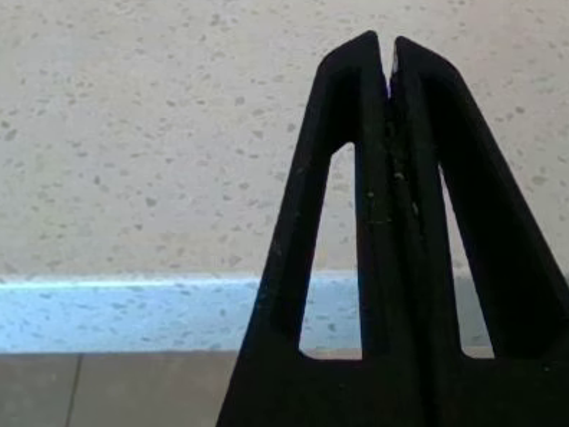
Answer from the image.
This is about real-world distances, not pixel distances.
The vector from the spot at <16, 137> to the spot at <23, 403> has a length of 0.99 m.
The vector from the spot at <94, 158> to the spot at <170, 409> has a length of 0.96 m.
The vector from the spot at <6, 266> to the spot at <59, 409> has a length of 1.00 m.
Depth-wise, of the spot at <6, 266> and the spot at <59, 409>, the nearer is the spot at <6, 266>.
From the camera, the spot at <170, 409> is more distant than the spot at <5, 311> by 0.94 m.
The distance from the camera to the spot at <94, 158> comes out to 0.34 m.
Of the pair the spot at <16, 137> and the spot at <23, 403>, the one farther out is the spot at <23, 403>.
